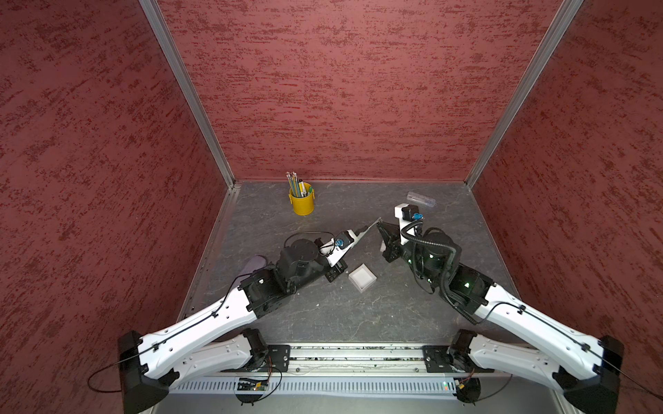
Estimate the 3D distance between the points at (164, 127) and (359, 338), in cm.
91.8
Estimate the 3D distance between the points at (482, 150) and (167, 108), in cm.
123.7
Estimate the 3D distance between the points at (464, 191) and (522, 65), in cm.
54.8
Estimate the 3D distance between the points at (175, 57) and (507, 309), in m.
1.133
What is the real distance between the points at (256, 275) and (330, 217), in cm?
63.2
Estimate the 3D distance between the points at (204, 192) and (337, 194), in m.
0.572
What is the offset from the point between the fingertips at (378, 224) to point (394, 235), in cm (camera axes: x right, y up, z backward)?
2.6, -2.2, 7.8
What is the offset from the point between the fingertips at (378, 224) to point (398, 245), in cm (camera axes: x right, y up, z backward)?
3.3, -4.4, 9.0
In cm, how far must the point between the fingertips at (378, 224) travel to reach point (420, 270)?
17.1
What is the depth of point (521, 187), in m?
0.929
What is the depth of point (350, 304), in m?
0.862
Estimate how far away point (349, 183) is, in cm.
123.7
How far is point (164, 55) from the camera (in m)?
0.796
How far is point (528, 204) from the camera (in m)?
0.891
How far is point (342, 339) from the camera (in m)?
0.795
